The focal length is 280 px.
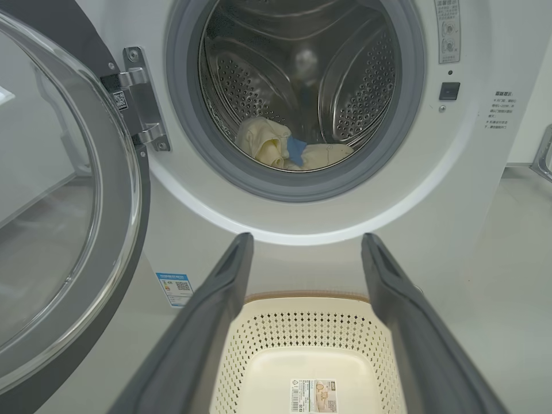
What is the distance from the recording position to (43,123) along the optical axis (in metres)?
0.27

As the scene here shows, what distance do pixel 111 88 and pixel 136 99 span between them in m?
0.06

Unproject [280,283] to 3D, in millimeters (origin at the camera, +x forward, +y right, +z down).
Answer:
(550, 10, 149)

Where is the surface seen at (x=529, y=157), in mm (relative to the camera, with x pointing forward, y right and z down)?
(975, 999, -193)

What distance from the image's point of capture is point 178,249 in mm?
539

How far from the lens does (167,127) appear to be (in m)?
0.42

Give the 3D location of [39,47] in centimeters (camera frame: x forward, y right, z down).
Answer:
(21.4, -17.6, -11.9)

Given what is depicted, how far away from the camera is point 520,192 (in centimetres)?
94.0

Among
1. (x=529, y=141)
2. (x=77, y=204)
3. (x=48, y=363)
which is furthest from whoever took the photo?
(x=529, y=141)

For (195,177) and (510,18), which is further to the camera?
(195,177)

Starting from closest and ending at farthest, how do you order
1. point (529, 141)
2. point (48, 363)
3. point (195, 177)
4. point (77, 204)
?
point (48, 363) < point (77, 204) < point (195, 177) < point (529, 141)

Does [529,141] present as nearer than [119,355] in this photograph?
No

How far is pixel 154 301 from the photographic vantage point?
71.9 centimetres

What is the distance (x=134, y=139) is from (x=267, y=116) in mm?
337

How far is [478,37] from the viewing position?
277 millimetres

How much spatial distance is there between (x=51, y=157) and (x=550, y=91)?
1344 millimetres

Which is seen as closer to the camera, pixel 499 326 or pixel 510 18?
pixel 510 18

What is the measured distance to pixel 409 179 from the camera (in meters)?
0.40

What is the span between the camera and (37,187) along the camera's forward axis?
273mm

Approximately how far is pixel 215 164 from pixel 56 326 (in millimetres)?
266

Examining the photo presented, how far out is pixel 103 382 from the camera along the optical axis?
0.56 metres

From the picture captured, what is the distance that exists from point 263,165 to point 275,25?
0.950 feet

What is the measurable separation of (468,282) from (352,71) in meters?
0.57
